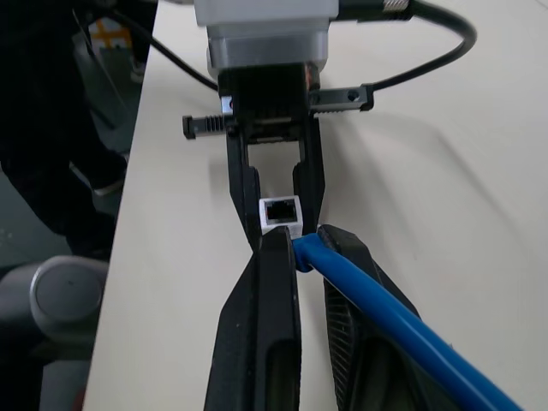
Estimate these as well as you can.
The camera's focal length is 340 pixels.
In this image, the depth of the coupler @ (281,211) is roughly 0.173 meters.
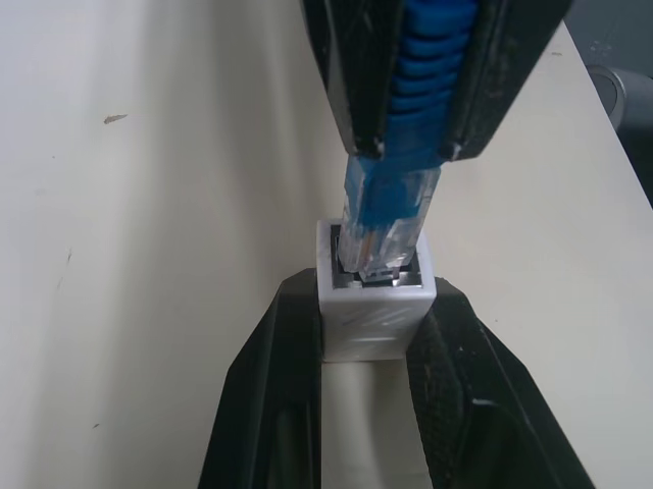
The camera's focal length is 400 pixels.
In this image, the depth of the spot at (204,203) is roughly 0.114 meters.
